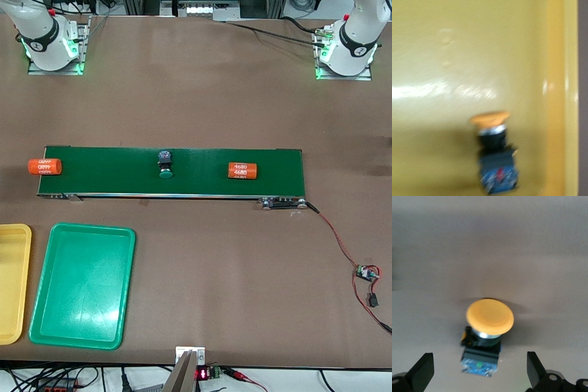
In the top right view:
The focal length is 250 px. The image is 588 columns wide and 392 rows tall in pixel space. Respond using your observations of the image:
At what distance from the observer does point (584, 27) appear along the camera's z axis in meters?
0.29

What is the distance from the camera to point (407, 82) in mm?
259

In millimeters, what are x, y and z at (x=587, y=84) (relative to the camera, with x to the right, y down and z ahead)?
(112, -15, 291)

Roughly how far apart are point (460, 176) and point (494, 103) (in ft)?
0.28

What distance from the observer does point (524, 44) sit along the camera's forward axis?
0.28 meters

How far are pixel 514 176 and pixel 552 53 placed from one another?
0.14 meters

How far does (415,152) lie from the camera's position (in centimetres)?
25.6

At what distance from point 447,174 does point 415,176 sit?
0.03 metres

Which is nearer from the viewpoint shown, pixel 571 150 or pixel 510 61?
pixel 571 150

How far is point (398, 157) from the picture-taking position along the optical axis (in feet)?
0.83

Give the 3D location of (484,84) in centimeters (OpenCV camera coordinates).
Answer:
(-0.6, -1.4, 27.2)

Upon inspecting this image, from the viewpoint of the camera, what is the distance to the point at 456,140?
0.26m

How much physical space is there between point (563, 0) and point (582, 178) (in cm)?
19.5

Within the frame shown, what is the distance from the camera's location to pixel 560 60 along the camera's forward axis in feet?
0.87

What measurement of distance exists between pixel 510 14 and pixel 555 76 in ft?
0.27

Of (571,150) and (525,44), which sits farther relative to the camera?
(525,44)

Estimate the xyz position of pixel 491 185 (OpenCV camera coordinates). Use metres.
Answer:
(0.001, 0.086, 0.242)

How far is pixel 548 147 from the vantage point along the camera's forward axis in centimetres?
27.6

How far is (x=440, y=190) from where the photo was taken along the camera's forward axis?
258mm
